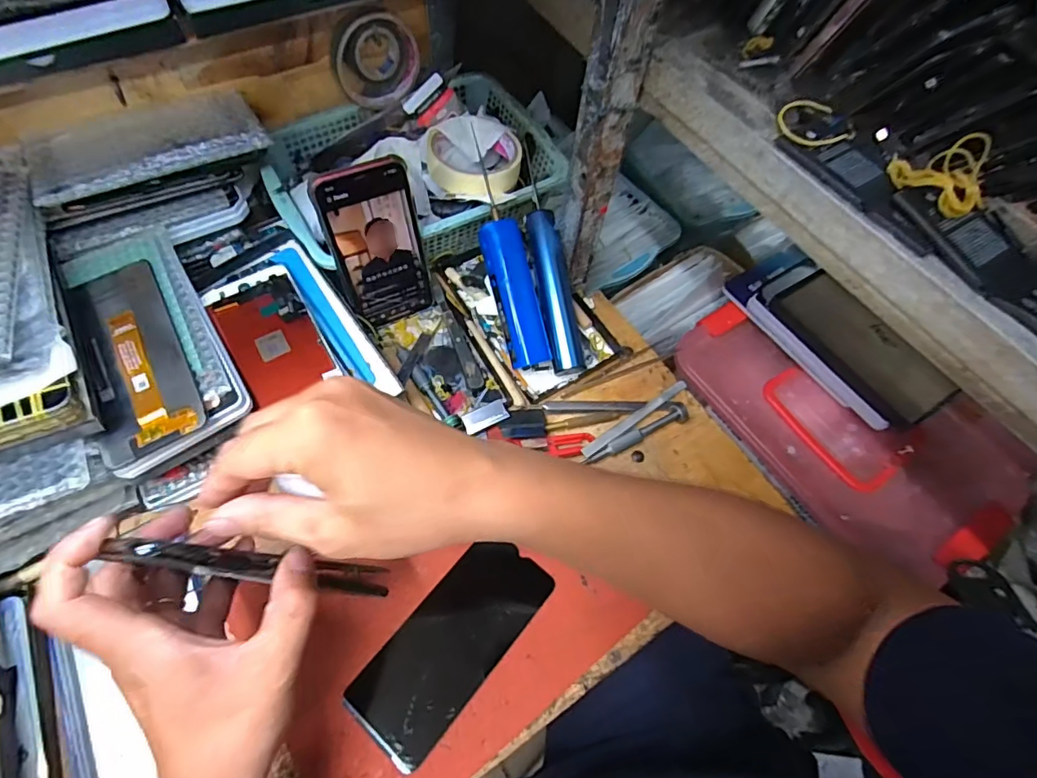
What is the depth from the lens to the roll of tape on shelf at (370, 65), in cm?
50.5
